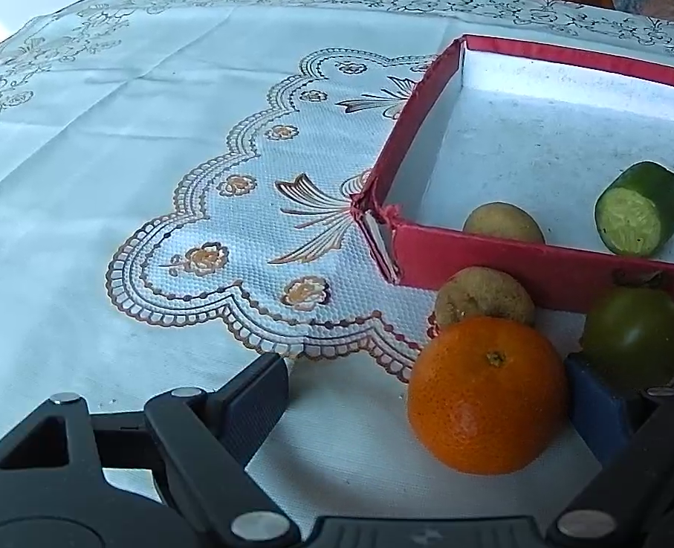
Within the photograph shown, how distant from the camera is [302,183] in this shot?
255 mm

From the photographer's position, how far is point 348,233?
0.730ft

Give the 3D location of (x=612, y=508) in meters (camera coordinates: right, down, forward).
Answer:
(0.033, 0.031, 0.060)

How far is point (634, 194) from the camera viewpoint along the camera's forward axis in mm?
187

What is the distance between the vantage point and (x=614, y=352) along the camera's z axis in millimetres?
146

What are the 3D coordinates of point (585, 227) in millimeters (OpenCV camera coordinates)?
(106, -19, 220)

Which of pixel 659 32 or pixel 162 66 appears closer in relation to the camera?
pixel 162 66

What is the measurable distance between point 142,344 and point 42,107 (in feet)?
0.838

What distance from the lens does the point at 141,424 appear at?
0.099m

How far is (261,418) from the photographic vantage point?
5.23 inches

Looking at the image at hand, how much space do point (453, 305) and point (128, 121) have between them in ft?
0.802

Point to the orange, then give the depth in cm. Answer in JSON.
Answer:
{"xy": [489, 395], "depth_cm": 12.9}

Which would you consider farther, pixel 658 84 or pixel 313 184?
pixel 658 84

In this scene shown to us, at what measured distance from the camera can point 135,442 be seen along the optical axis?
0.094 meters

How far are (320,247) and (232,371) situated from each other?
0.216ft

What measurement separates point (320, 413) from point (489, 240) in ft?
0.239

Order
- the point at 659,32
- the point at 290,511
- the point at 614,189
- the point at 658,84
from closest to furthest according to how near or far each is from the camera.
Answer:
the point at 290,511
the point at 614,189
the point at 658,84
the point at 659,32

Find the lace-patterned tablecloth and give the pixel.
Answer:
[96, 149]

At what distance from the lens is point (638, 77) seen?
11.21 inches
